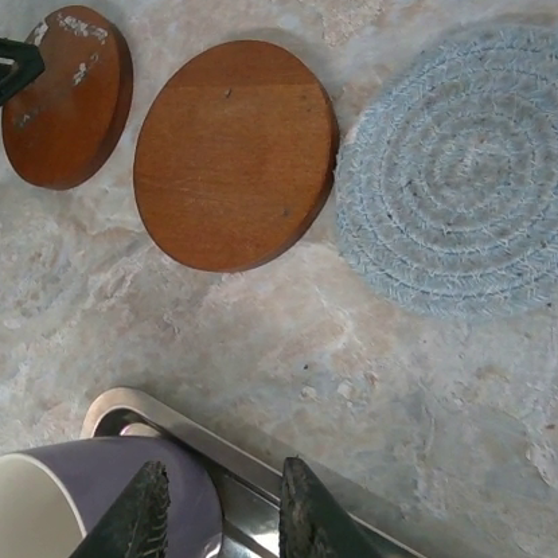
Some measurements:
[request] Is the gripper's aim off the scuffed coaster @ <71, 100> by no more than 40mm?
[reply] no
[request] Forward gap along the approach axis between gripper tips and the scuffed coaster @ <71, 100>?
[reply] 0.26m
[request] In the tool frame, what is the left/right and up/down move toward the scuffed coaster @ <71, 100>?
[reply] left 0.09m, up 0.04m
